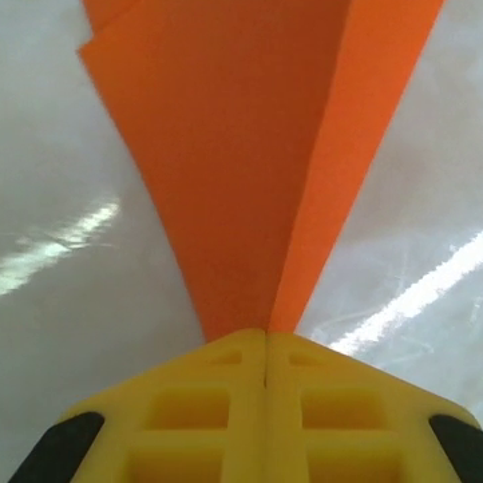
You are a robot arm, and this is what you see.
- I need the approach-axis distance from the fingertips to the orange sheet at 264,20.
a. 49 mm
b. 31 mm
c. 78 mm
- a
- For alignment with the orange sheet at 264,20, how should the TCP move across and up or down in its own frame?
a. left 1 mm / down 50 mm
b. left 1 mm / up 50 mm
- b
